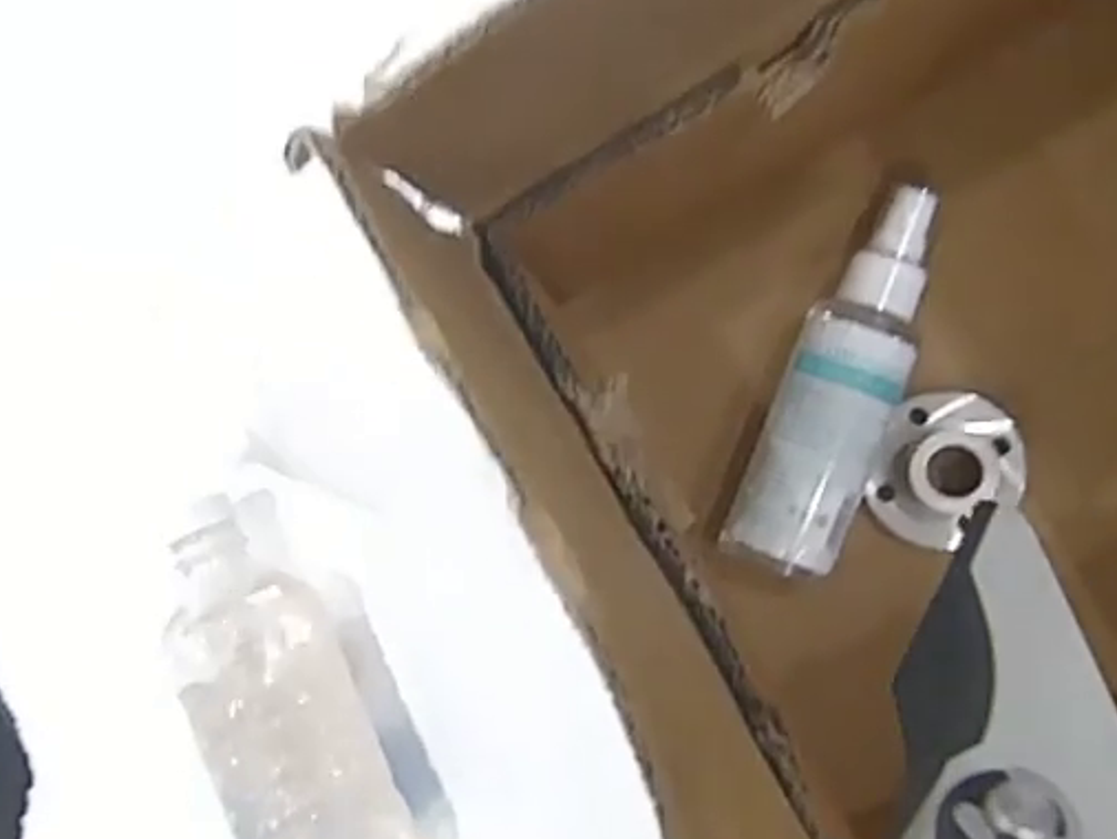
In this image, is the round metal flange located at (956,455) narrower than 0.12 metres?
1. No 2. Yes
2. Yes
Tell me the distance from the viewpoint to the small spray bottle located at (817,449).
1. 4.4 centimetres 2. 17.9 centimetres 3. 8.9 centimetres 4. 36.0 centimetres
4. 36.0 centimetres
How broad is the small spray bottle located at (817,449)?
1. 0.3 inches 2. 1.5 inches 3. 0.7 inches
2. 1.5 inches
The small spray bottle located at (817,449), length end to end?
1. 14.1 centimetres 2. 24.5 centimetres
1. 14.1 centimetres
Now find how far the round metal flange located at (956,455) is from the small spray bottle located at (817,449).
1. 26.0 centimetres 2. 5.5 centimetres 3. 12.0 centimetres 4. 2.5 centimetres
2. 5.5 centimetres
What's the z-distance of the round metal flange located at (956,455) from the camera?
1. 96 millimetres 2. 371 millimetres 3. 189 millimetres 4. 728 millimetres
2. 371 millimetres
